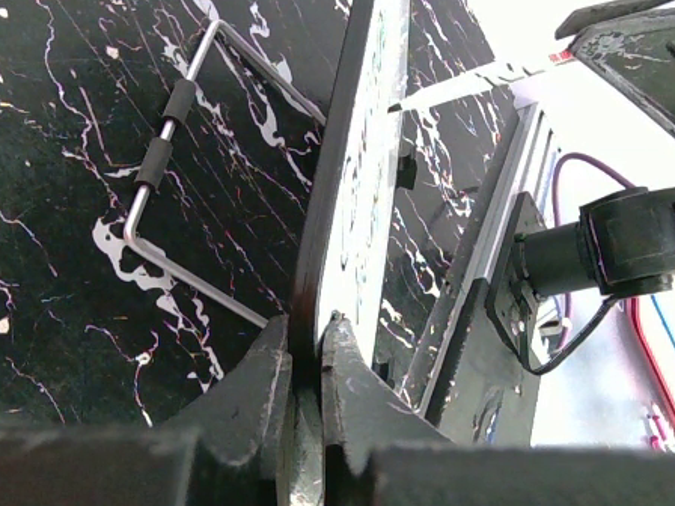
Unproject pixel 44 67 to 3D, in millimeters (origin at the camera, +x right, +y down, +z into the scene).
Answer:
(-121, -77, 237)

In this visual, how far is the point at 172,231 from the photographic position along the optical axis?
26.7cm

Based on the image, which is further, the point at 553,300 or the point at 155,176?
the point at 553,300

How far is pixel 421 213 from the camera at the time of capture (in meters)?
0.461

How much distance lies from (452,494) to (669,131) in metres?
0.257

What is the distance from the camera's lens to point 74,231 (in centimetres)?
22.9

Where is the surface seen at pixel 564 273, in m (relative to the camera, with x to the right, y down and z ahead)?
(0.204, 0.018, 0.537)

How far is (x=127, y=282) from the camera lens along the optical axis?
0.794ft

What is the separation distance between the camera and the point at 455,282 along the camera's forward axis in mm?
480

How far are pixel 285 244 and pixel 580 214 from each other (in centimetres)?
30.8

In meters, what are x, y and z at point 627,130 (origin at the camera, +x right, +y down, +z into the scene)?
(0.368, -0.156, 0.758)

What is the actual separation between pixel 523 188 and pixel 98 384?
0.520 meters

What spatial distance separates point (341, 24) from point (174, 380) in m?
0.303

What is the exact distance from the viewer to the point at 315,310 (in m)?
0.115

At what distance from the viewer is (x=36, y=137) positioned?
0.226 metres

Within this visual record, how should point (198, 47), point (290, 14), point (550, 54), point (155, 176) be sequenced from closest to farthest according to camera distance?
point (550, 54) < point (155, 176) < point (198, 47) < point (290, 14)

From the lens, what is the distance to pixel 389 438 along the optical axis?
0.079 m

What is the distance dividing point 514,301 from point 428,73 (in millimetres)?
221

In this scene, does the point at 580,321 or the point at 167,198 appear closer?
the point at 167,198

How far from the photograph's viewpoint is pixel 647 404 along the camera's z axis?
83.5 cm

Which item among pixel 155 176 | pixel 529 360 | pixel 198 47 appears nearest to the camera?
pixel 155 176

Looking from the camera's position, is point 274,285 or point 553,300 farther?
point 553,300

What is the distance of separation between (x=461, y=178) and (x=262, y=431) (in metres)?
0.487
